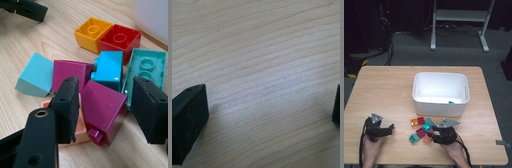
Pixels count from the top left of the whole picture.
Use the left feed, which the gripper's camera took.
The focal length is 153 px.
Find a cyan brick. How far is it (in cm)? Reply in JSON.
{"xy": [108, 70], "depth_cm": 11.9}
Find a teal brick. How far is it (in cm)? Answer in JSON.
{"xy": [146, 68], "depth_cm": 13.7}
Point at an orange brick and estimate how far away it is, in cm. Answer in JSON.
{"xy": [92, 33], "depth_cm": 16.4}
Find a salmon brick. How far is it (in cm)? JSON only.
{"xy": [80, 130], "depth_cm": 9.7}
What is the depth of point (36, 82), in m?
0.136
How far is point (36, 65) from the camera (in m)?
0.141
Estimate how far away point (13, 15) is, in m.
0.262
